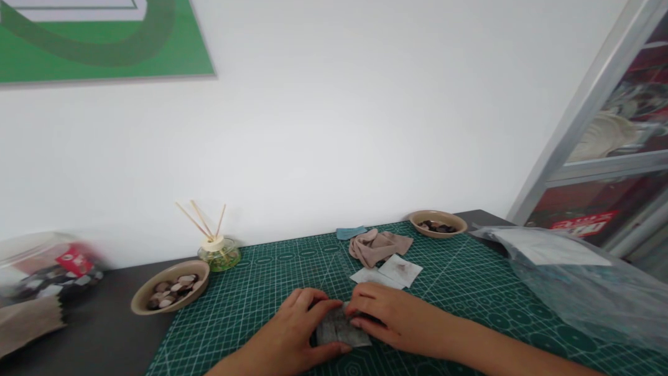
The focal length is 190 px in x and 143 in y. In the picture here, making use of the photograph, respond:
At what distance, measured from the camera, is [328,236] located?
1.549ft

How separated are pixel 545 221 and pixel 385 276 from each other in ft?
3.06

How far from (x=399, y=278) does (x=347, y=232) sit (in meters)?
0.17

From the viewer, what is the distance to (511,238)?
40.2cm

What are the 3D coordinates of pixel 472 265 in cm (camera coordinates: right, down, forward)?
(25.5, 19.1, 37.2)

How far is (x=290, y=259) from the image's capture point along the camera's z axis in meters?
0.40

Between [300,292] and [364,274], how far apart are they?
12.8 cm

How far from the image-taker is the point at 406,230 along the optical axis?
48.6 cm

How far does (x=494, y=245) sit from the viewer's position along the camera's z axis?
1.392ft

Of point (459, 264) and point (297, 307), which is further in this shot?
point (459, 264)

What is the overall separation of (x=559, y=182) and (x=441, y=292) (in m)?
0.59

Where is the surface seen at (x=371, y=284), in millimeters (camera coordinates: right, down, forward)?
(52, 187, 279)

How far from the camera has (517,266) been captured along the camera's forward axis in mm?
354

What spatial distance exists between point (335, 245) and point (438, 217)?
0.26 m

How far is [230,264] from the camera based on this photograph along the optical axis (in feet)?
1.22

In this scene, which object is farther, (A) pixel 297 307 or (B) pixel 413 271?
(B) pixel 413 271

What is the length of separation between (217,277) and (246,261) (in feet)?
0.20

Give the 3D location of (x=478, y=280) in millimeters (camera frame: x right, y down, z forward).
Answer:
(243, 207, 339)

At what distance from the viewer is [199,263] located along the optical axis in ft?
1.10

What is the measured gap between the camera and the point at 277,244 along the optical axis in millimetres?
447
